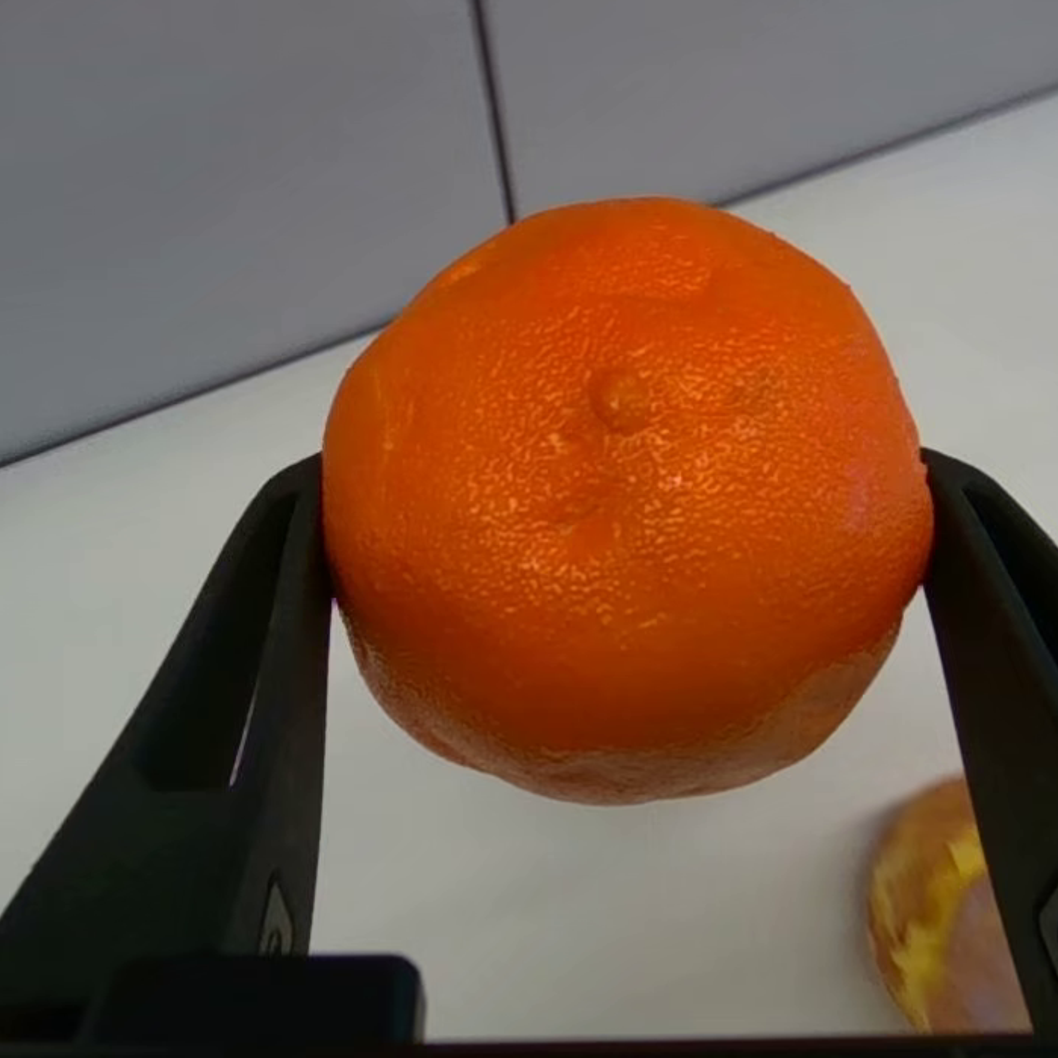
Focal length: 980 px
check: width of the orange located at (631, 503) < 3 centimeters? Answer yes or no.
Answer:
no
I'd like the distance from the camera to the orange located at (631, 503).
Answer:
around 86 millimeters
